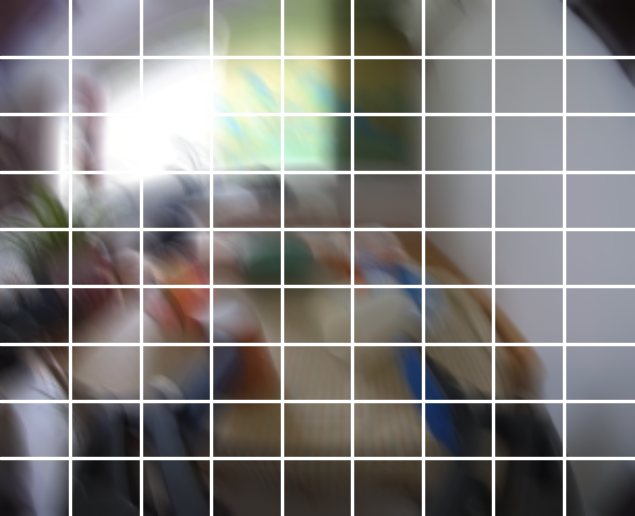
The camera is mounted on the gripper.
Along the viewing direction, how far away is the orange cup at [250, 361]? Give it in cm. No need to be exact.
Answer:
20 centimeters.
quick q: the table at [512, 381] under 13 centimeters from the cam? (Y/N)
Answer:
N.
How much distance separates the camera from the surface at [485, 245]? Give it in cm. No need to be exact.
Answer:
91 centimeters.
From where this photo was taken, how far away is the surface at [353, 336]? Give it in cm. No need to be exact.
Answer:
23 centimeters.
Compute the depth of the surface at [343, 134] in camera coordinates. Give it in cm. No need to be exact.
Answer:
150 centimeters.
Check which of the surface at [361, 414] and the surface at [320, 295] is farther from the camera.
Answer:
The surface at [320, 295].
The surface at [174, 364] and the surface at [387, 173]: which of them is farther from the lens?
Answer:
The surface at [387, 173].
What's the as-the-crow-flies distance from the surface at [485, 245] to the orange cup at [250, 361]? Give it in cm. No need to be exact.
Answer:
110 centimeters.
